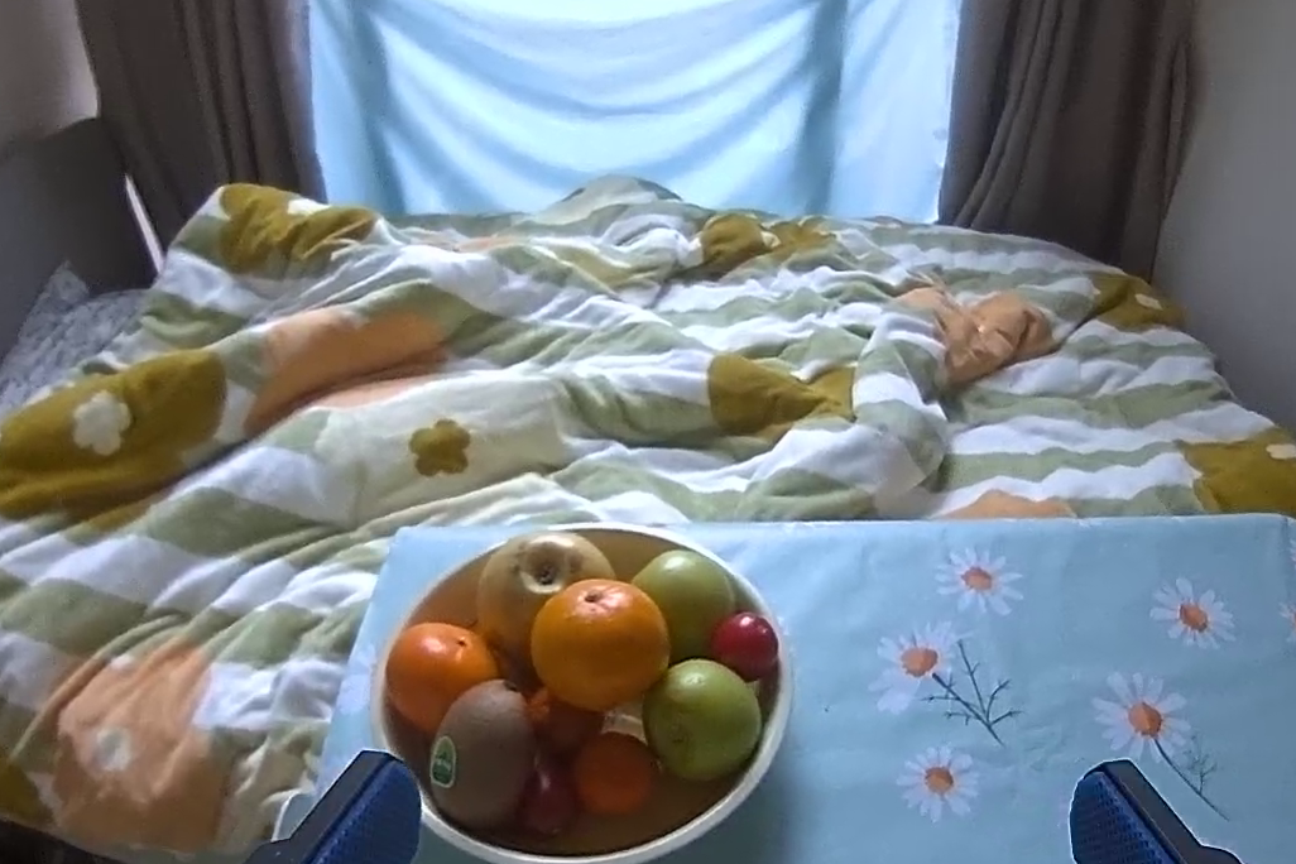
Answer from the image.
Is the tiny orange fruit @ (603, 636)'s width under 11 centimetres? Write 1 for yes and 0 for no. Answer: 1
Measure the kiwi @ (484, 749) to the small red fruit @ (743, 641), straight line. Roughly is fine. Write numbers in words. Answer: Twelve centimetres
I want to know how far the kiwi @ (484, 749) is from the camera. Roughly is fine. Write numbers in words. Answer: Twenty-nine centimetres
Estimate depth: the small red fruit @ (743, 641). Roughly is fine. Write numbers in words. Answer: Thirty-five centimetres
